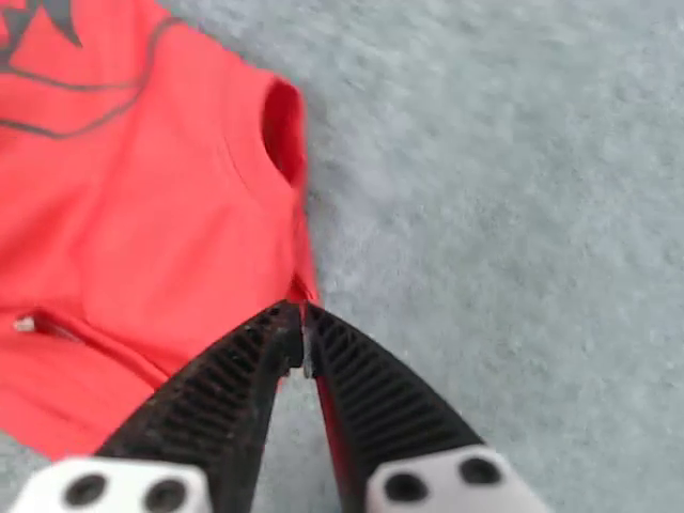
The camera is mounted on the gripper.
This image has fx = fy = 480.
Q: how far away is the surface at (459, 312) from the surface at (583, 230)
(in meters)
A: 0.092 metres.
Q: So how much further back is the surface at (664, 471) than the surface at (125, 188), then in meters?
A: 0.101 metres.
Q: Can you tell how far the surface at (369, 279) is from the camera in meters?
A: 0.249 metres.
Q: Say the depth of the surface at (583, 230). (in meters)
A: 0.285 metres.
Q: Give me the range from the camera to the surface at (204, 407). (in meters)
A: 0.092 metres.
Q: What distance separates the surface at (459, 312) from the camera in meters?
A: 0.265 metres.
Q: Need depth of the surface at (238, 114) from the camera. (in meters)
A: 0.217 metres.
